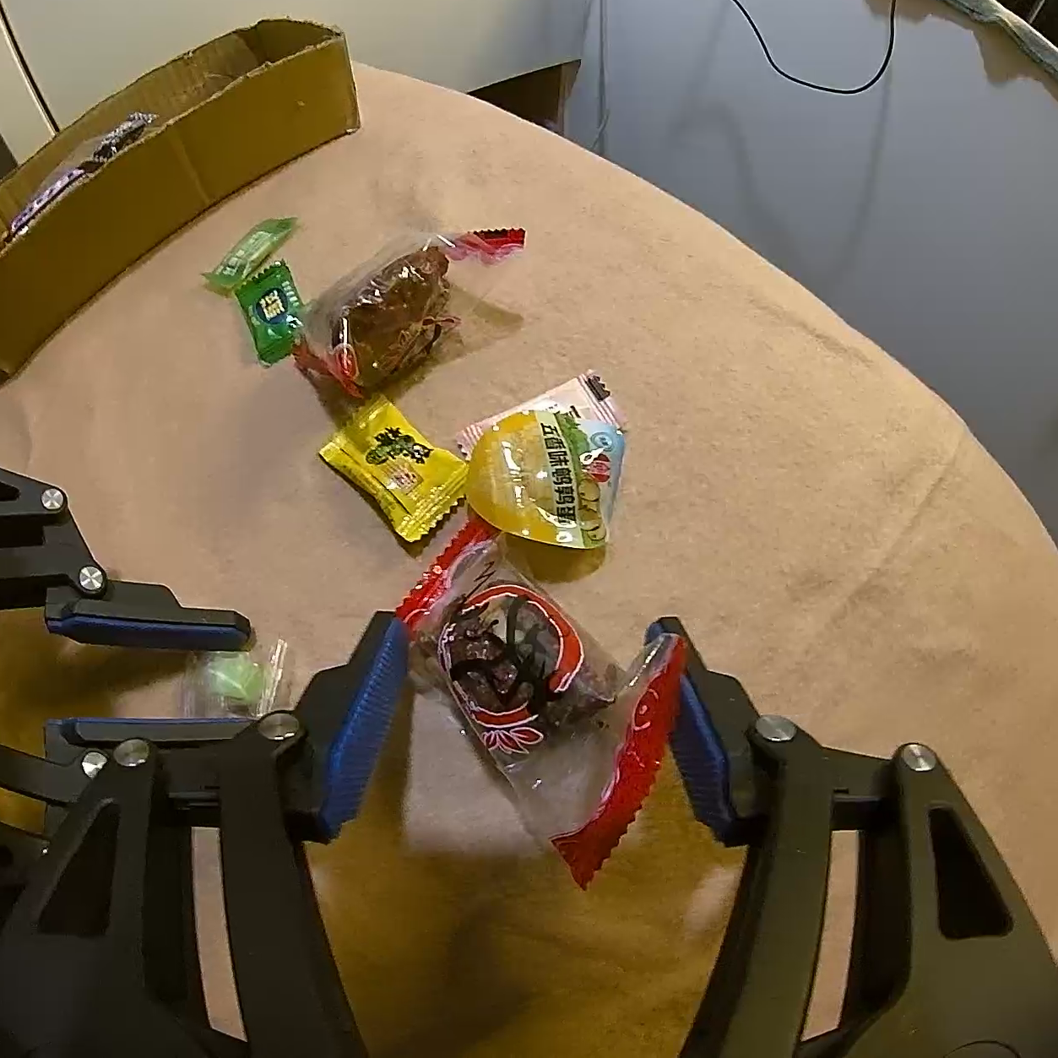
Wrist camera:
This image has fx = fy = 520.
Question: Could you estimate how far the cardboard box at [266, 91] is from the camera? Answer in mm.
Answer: 173 millimeters.

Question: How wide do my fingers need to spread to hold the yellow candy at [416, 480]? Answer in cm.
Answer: 2.2 centimeters.

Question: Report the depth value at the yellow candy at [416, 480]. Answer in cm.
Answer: 14.3 centimeters.

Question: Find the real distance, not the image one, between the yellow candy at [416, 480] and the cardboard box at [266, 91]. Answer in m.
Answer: 0.217 meters.

